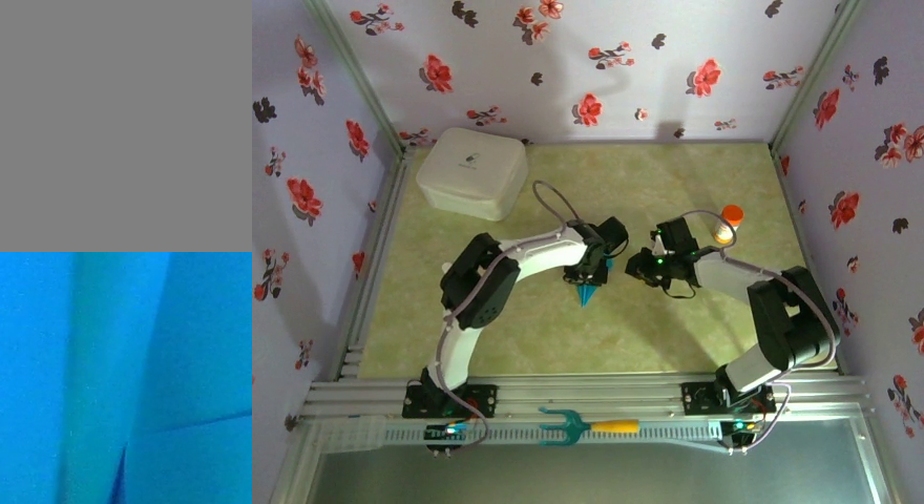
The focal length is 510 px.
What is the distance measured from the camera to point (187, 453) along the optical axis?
8.4 cm

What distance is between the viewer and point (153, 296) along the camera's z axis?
7.7 centimetres

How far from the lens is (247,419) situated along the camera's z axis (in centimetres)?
8.4

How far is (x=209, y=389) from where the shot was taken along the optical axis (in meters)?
0.082

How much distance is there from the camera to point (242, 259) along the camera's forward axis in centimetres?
7.8

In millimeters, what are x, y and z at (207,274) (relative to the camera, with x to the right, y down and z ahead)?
(11, -15, 78)

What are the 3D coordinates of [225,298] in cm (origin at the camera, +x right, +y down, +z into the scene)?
(1.4, -1.2, 7.9)

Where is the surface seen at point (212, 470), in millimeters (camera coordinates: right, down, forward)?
(13, 15, 85)

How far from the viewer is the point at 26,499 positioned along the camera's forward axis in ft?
0.225

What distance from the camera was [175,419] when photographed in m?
0.083

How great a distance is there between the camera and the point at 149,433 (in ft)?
0.272

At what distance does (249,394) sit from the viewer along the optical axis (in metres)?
0.083
